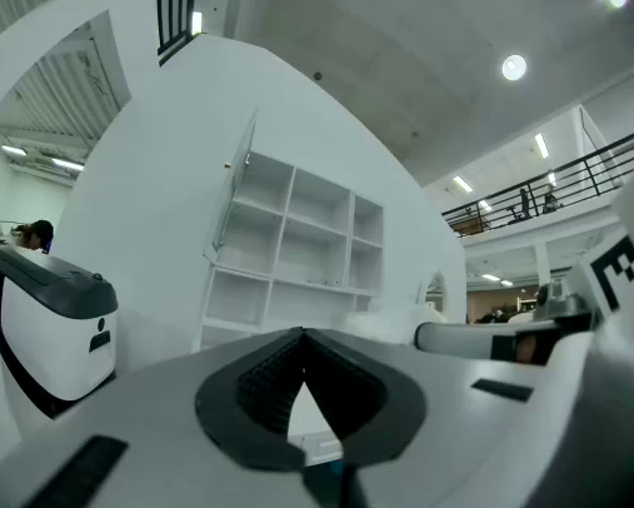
Which lies at a shorter distance from the camera: the spot at <134, 263> or the spot at <203, 179>? Answer in a sentence.
I'd say the spot at <134, 263>.
Who is nearer to the camera, the spot at <360, 255> or the spot at <235, 235>? Answer in a sentence.
That would be the spot at <235, 235>.
Estimate how far from the lens the spot at <224, 310> is. No need to be exact. Answer in a sentence.
That's 0.99 m.
what is distance of the spot at <280, 317> to the camera
No need to be exact. Tell me briefly.
Roughly 1.13 m.
What's the depth to the spot at <409, 162>? No need to be exact. Answer in a sentence.
The camera is 4.42 m from the spot at <409, 162>.
distance the spot at <134, 263> and the spot at <235, 235>
No need to be exact. Tell me briefly.
Roughly 0.63 m in a straight line.
